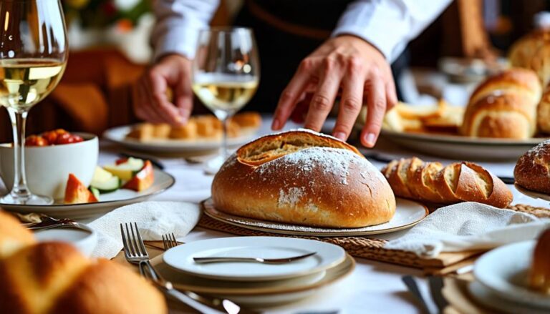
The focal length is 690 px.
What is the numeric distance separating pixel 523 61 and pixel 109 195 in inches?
79.9

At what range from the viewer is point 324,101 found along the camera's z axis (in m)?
1.42

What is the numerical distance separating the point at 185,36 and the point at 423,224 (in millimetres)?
1468

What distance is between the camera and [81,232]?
0.82m

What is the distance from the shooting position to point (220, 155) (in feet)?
6.05

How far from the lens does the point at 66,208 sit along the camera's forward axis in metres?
1.14

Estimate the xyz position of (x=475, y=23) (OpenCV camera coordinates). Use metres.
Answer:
(1.77, -1.18, 6.11)

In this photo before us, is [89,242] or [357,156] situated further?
[357,156]

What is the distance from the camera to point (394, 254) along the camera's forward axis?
93 cm

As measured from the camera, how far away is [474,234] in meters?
0.96

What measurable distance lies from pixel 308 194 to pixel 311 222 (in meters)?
0.04

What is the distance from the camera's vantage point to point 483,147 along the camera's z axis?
1.70 metres

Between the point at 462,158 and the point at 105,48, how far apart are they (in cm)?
338

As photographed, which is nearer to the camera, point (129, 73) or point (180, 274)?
point (180, 274)

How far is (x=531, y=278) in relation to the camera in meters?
0.68

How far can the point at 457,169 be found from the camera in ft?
3.96

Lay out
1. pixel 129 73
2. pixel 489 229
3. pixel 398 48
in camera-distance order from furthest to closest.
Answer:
1. pixel 129 73
2. pixel 398 48
3. pixel 489 229

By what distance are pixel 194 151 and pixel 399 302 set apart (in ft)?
3.95

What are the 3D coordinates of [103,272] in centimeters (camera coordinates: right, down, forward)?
(-15, 10, 59)

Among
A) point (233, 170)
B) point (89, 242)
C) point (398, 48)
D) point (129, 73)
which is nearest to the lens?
point (89, 242)

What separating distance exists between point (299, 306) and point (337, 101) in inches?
51.6

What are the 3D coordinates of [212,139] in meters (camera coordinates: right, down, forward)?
(-0.19, -0.05, 2.07)
